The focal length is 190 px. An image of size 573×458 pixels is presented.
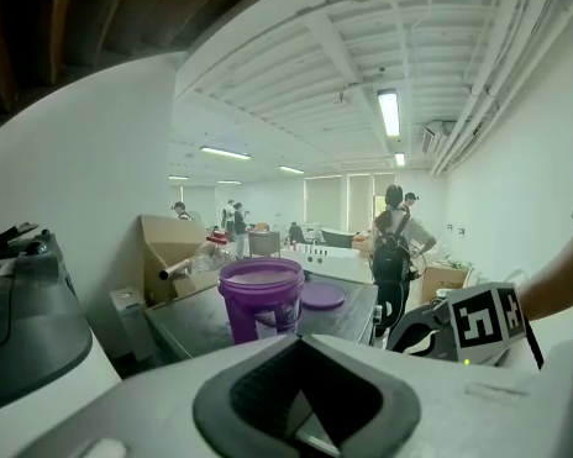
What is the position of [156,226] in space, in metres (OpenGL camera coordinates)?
(-0.930, 0.028, -1.193)

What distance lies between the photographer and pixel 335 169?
4465mm

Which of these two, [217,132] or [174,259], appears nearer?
[174,259]

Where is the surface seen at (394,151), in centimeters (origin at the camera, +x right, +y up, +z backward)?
(228.7, 170.3, -351.6)

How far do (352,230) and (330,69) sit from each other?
3.578 metres

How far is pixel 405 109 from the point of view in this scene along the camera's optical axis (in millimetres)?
2019

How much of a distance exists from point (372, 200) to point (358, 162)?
100.0 centimetres

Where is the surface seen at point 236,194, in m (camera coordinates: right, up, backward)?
(-1.370, 0.955, -5.029)

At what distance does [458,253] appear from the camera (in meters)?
2.805

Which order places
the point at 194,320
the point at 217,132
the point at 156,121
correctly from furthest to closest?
the point at 217,132 → the point at 156,121 → the point at 194,320

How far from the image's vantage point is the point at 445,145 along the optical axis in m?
2.398

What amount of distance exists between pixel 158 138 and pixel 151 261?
0.943m

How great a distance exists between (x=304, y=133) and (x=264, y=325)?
372.3 centimetres

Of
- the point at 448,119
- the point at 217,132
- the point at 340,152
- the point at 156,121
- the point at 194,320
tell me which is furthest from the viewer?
the point at 340,152

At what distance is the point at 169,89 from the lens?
1218 mm

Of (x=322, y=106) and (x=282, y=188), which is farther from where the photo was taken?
(x=282, y=188)

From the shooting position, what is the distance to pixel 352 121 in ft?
8.903

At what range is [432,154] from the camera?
10.750ft

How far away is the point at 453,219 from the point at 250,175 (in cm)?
499.7

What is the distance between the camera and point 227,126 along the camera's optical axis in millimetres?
2936

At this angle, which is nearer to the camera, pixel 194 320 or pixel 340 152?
pixel 194 320

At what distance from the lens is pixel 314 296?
54.2 centimetres

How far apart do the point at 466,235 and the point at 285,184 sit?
4074 millimetres
